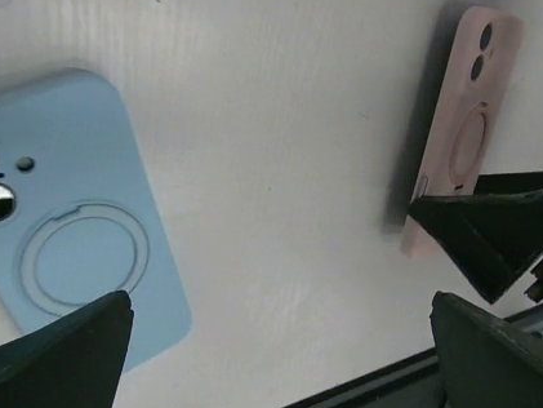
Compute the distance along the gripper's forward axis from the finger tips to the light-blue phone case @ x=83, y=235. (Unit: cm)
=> Approx. 5.6 cm.
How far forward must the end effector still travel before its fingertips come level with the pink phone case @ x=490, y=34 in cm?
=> That'd be 20.4 cm.
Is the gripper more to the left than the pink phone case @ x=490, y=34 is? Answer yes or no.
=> Yes
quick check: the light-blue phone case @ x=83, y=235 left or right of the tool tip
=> Should be left.
